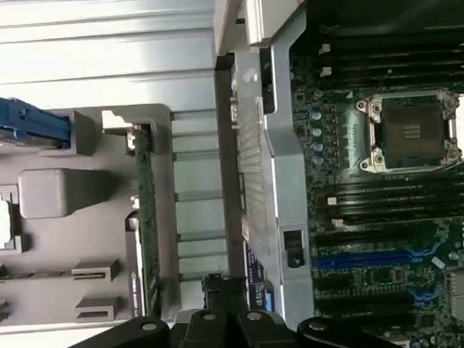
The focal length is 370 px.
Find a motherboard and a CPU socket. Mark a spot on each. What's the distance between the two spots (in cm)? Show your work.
Motherboard: pixel (397, 112), depth: about 33.9 cm
CPU socket: pixel (412, 131), depth: about 33.9 cm
Gap in the image plane: about 2.2 cm
Depth gap = 33.9 - 33.9 = 0.0 cm
Straight-line distance = sqrt(gap in the image plane^2 + depth gap^2) = sqrt(2.2^2 + 0.0^2) = 2.2 cm
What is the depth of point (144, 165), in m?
0.29
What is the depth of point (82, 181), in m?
0.25
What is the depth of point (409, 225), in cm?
34.3
